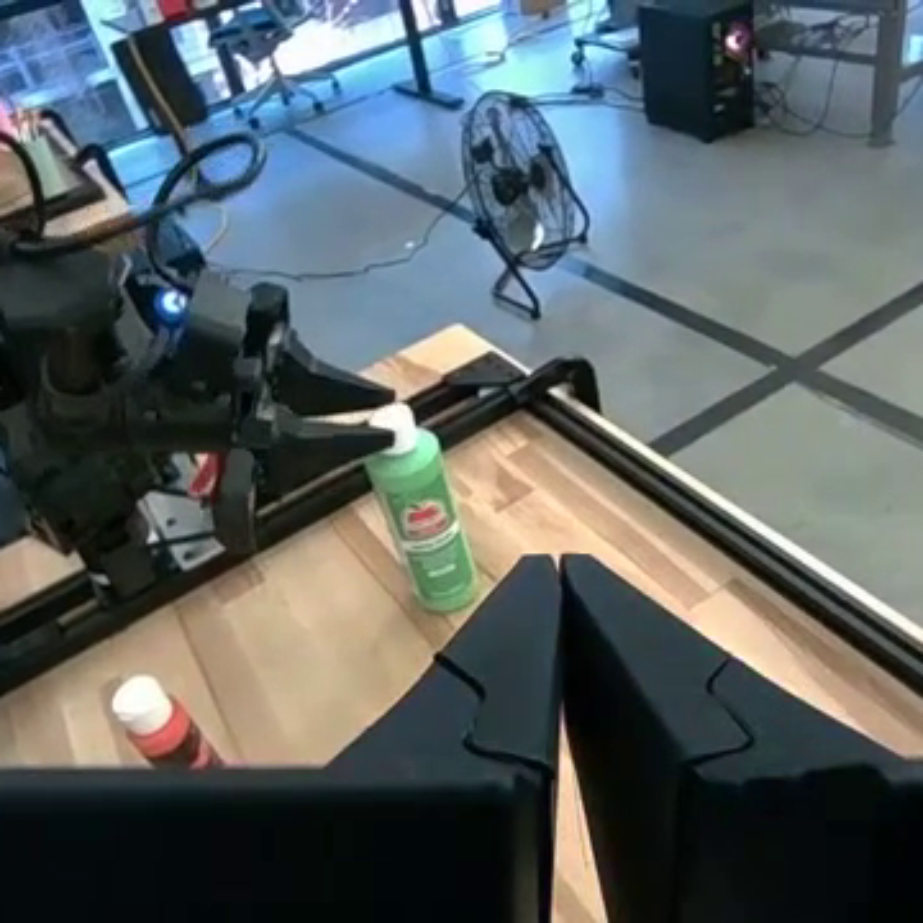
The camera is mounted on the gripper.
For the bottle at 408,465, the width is 44 mm.
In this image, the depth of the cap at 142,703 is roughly 471 mm.
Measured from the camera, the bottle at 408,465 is 529 mm away.
